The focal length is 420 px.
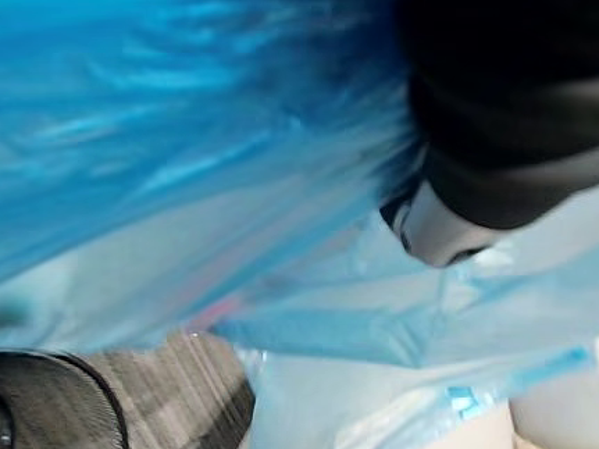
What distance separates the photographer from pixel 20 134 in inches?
2.78

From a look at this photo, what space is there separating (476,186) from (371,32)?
0.098ft

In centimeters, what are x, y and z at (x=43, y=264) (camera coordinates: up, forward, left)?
(-0.9, 9.8, 5.4)

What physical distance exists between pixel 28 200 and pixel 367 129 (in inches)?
2.43

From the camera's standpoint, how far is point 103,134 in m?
0.073

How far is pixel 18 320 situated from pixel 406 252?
93mm

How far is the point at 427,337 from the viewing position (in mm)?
143

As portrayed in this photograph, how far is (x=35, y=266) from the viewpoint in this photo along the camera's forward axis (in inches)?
3.80

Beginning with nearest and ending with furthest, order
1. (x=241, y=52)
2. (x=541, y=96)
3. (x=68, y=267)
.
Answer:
1. (x=541, y=96)
2. (x=241, y=52)
3. (x=68, y=267)

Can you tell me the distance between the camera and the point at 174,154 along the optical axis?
0.077 metres

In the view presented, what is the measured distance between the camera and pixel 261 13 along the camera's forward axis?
6.4cm

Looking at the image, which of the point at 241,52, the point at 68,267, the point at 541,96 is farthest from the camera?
the point at 68,267

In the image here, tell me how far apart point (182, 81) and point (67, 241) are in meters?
0.044

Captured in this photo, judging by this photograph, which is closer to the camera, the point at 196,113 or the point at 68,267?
the point at 196,113

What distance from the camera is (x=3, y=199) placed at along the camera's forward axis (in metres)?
0.079

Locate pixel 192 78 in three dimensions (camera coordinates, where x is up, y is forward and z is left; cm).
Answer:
(2.3, 6.9, 1.7)

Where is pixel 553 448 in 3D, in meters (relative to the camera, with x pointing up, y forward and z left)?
(-0.430, 0.747, -0.487)

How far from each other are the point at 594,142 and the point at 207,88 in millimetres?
57

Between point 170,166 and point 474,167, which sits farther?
point 170,166

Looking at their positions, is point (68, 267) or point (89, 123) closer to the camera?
point (89, 123)

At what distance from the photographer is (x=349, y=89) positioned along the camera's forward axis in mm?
73

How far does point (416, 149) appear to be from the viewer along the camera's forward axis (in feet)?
0.264

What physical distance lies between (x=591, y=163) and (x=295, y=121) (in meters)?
0.048
